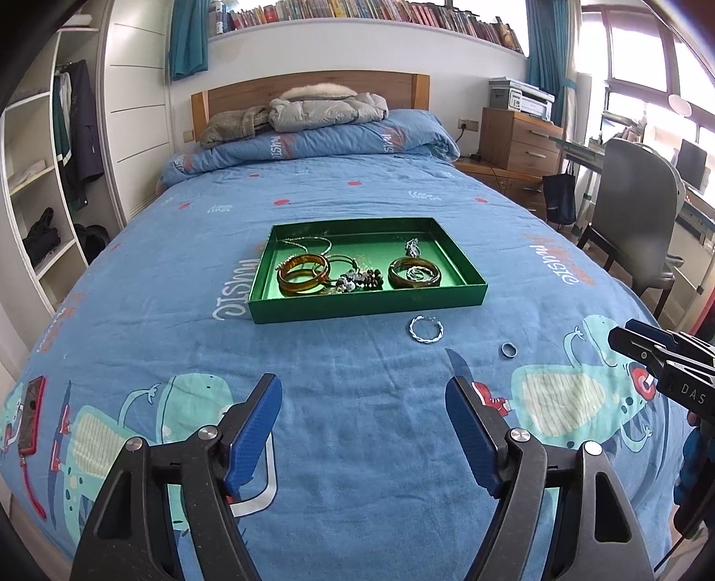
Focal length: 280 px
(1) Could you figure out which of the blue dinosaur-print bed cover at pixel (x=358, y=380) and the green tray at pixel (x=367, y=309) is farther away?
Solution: the green tray
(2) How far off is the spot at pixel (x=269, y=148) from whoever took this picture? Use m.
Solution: 1.099 metres
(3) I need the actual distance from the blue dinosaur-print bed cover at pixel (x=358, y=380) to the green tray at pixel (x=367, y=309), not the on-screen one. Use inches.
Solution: 3.7 inches
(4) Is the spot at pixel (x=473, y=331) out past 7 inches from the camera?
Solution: yep
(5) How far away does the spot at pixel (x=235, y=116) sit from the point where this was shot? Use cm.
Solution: 103.8 centimetres
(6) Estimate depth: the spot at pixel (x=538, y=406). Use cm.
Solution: 23.6 centimetres
